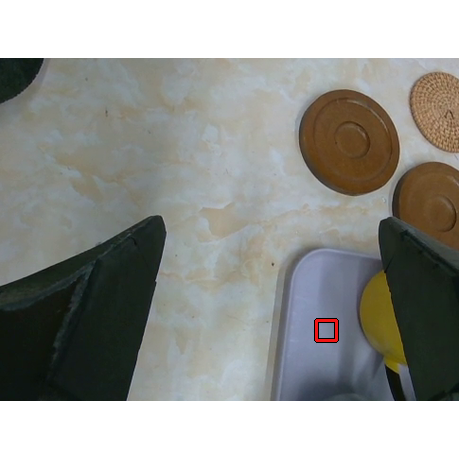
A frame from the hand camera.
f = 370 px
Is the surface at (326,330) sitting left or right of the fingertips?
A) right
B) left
A
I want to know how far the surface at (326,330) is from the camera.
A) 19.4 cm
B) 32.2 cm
B
